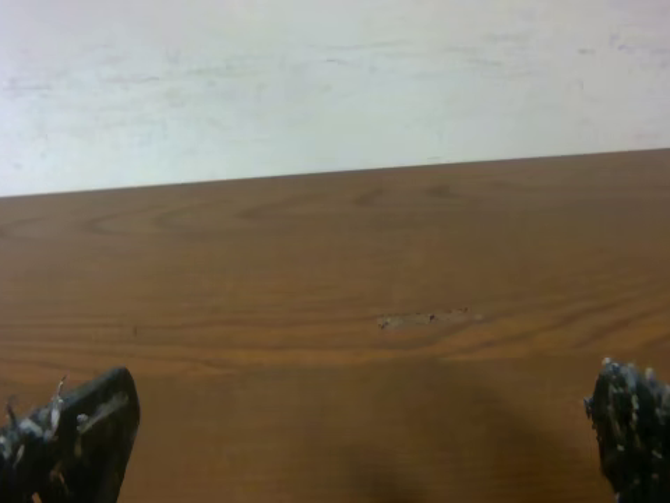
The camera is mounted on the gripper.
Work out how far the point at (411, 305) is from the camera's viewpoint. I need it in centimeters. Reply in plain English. From where the picture was taken, the point at (411, 305) is about 36.2 cm away.
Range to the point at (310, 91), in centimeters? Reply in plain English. From the lens, the point at (310, 91) is about 53.0 cm away.
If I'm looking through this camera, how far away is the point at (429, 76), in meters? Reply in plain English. From the viewpoint of this photo, the point at (429, 76) is 0.510 m away.
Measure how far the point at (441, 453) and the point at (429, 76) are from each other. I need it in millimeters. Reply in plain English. Straight-line distance, the point at (441, 453) to the point at (429, 76): 408 mm.
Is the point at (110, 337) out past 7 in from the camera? Yes
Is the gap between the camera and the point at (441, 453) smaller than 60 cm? Yes
